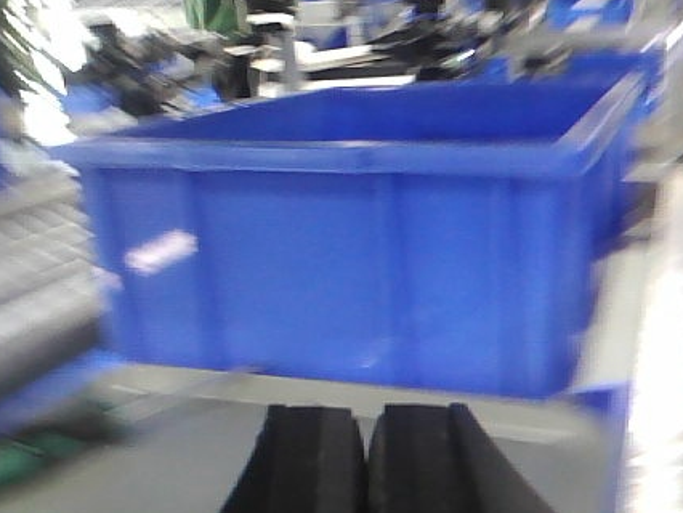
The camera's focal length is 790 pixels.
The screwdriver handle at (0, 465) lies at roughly 16.7 in from the camera.
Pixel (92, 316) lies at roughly 26.4 in from the camera.
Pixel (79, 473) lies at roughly 17.8 in from the camera.
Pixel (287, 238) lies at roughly 19.2 in from the camera.
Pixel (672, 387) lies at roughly 17.3 in from the camera.
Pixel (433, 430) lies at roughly 4.2 in from the camera.
